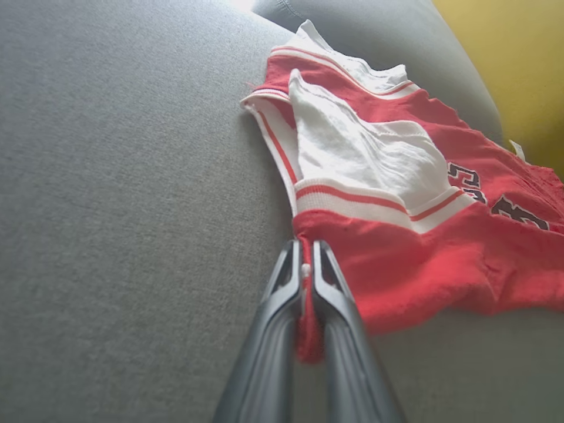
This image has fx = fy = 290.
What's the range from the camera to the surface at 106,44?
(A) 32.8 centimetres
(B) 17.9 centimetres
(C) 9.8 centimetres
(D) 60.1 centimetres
(B)

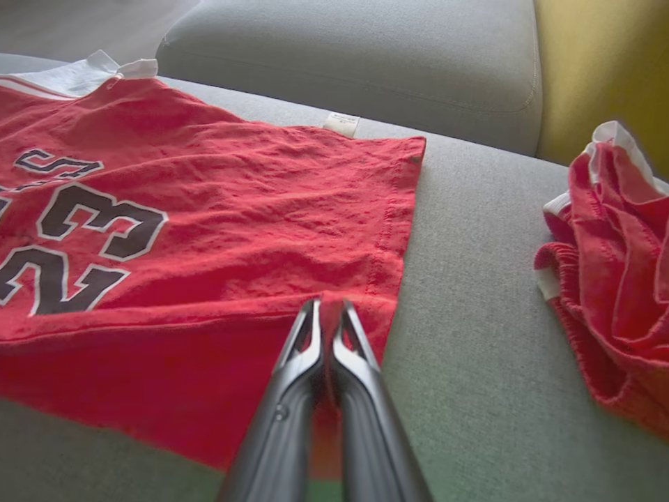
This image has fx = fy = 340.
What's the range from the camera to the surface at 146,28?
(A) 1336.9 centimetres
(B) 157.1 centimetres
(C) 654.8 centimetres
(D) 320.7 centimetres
(B)

